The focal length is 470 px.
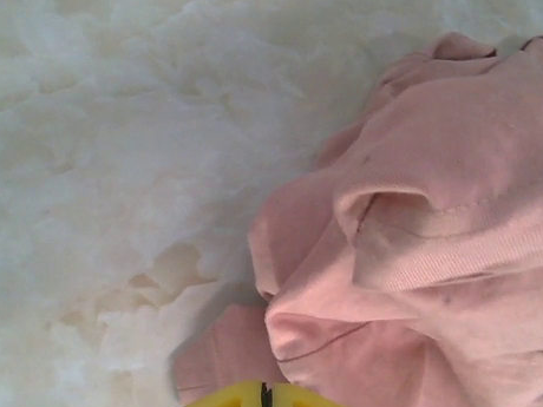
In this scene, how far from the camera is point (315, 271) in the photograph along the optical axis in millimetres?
166

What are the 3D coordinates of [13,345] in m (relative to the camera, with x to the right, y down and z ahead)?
(-0.117, 0.064, 0.204)

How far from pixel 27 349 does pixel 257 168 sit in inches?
6.10

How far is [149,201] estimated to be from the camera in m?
0.248

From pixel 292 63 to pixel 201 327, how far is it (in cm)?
18.1

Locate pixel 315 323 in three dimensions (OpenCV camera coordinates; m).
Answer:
(0.018, 0.050, 0.190)

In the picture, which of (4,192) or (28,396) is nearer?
(28,396)

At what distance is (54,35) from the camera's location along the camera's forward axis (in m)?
0.256

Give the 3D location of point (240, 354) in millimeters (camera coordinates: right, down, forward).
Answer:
(-15, 75, 224)

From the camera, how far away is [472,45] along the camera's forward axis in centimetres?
32.9

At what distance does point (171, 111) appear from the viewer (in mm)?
269

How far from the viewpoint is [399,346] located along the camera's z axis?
0.209 m

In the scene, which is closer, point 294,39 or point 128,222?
point 128,222

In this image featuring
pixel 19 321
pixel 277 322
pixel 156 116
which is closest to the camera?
pixel 277 322

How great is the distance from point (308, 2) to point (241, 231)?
0.177m

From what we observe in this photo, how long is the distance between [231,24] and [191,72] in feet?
0.157

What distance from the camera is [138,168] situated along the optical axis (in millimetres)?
252

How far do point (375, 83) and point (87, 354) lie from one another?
256 millimetres

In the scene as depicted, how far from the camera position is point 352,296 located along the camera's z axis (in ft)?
0.556

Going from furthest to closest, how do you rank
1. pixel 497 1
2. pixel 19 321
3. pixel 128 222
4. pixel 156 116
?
pixel 497 1 → pixel 156 116 → pixel 128 222 → pixel 19 321

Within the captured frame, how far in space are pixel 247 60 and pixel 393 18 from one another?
13.5 cm

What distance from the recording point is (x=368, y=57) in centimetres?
34.2
